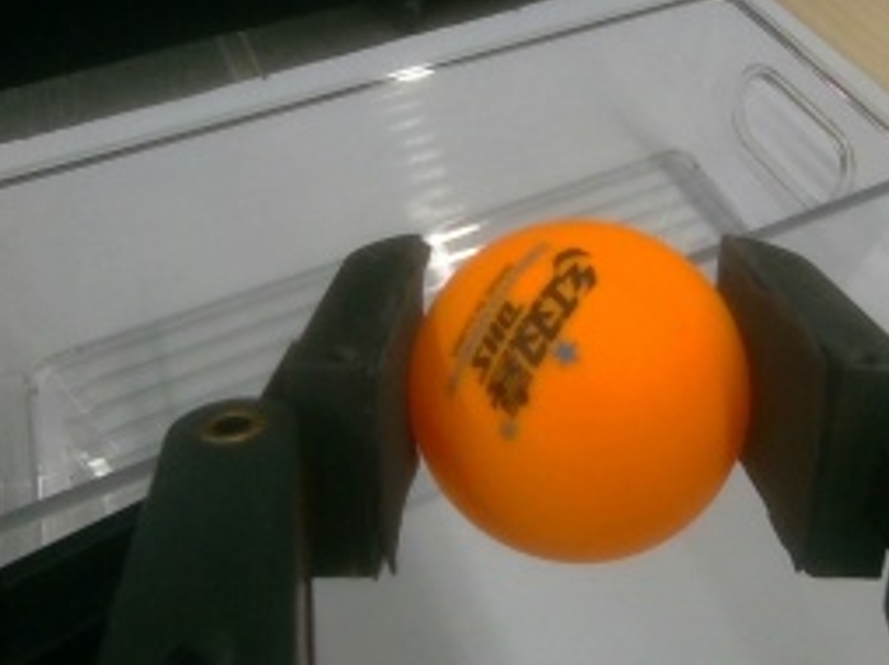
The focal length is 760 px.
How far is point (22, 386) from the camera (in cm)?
23.0
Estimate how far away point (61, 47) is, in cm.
111.3
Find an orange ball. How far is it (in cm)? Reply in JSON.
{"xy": [575, 390], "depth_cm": 7.4}
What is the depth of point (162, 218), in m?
0.224
